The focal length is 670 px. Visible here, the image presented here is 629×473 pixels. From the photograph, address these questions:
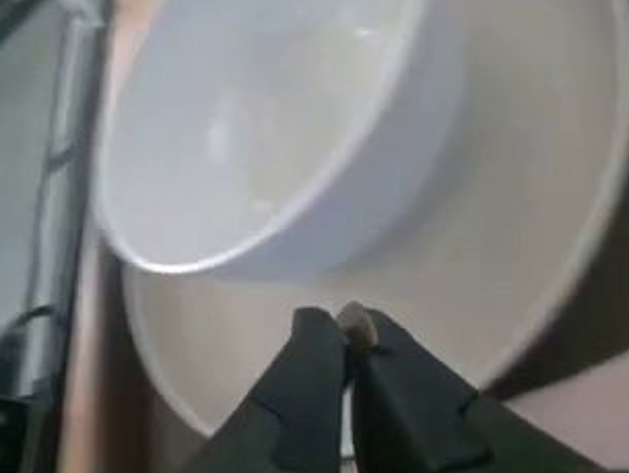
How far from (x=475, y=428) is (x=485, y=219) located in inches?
6.11

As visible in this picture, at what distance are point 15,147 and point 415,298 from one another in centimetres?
234.1

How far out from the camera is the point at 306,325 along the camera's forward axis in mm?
99

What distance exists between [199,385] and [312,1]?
0.512 ft

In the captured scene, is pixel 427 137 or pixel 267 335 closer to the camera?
pixel 427 137

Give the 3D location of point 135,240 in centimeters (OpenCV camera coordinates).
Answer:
(-6.1, 0.1, 22.5)

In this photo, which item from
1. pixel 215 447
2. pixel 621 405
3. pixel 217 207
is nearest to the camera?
pixel 215 447

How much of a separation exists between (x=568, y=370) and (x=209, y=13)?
186mm

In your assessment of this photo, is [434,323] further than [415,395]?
Yes

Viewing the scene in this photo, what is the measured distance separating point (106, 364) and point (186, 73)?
0.140 metres

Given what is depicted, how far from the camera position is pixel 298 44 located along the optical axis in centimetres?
26.9

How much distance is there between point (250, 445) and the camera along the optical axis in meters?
0.063

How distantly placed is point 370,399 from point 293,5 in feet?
0.697

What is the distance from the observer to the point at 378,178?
7.03 inches

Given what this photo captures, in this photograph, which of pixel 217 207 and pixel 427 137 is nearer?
pixel 427 137

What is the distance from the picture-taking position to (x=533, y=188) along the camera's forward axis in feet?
0.673

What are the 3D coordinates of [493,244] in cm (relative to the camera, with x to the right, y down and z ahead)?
(5.5, 0.3, 21.1)

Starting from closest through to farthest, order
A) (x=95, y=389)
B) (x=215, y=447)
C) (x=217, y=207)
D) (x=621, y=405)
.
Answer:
(x=215, y=447) → (x=621, y=405) → (x=217, y=207) → (x=95, y=389)

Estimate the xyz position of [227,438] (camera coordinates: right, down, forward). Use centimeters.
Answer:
(-0.8, 2.0, 6.5)

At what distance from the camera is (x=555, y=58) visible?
0.694ft

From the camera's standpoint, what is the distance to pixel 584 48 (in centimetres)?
20.2

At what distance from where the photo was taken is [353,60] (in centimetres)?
25.6

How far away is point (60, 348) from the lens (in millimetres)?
389
